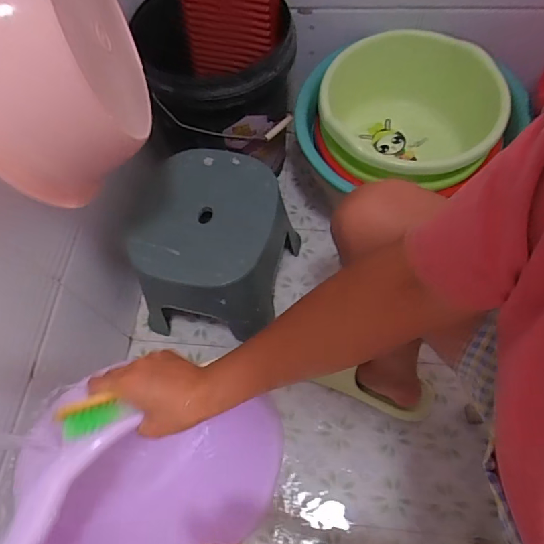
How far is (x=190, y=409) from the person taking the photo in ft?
1.303

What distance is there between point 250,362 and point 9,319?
0.371 metres

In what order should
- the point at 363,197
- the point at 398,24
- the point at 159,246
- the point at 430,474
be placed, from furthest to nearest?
the point at 398,24 → the point at 430,474 → the point at 159,246 → the point at 363,197

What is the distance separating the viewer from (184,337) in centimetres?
95.0

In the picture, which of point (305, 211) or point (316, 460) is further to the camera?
point (305, 211)

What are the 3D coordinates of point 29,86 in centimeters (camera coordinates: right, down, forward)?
(-20.8, -15.9, 37.0)

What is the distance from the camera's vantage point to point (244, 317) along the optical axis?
789mm

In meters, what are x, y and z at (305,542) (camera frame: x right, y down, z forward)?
(0.059, 0.477, 0.759)

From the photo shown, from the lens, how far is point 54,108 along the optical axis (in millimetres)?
387

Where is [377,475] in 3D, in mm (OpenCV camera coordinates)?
(196, 378, 801)

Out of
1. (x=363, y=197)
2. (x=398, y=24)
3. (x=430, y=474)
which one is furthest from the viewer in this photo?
(x=398, y=24)

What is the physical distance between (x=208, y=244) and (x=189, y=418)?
1.211 feet

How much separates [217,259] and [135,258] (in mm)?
132

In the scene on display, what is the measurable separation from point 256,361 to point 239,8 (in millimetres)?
769

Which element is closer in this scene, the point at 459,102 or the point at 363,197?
the point at 363,197

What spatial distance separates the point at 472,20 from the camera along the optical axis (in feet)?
3.014

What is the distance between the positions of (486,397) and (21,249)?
24.70 inches

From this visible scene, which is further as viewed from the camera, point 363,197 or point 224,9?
point 224,9

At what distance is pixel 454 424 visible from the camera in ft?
2.736

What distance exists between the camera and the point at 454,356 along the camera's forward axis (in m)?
0.518

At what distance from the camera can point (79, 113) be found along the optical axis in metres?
0.403

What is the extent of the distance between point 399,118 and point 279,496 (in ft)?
2.724

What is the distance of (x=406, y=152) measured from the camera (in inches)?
38.88
